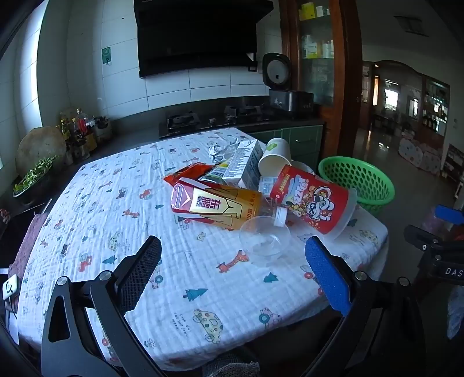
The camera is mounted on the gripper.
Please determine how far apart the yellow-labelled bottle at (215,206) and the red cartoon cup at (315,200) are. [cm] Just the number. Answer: 14.1
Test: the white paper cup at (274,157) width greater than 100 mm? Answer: no
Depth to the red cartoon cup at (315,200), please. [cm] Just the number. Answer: 22.1
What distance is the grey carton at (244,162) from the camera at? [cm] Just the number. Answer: 32.5
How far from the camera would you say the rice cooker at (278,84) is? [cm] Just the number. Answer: 120.2
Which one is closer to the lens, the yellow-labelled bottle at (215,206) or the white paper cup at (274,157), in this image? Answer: yellow-labelled bottle
